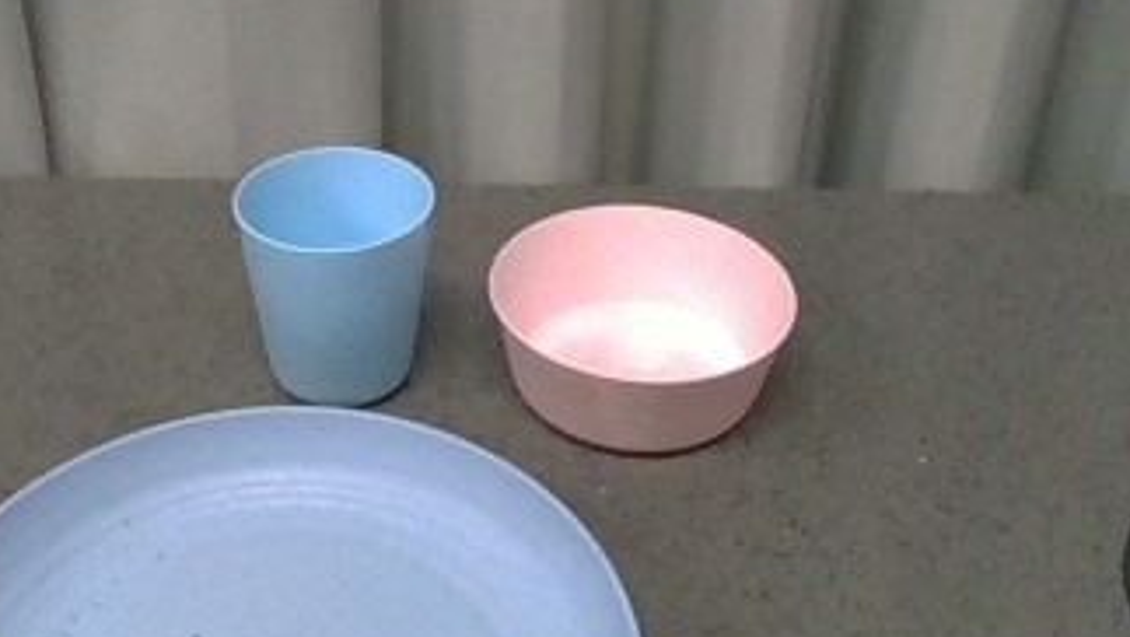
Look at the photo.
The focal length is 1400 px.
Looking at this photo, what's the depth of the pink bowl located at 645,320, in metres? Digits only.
0.593
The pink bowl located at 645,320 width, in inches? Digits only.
4.4
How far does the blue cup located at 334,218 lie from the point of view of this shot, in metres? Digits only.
0.569
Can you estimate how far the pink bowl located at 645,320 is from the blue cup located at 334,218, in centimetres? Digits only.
14.0
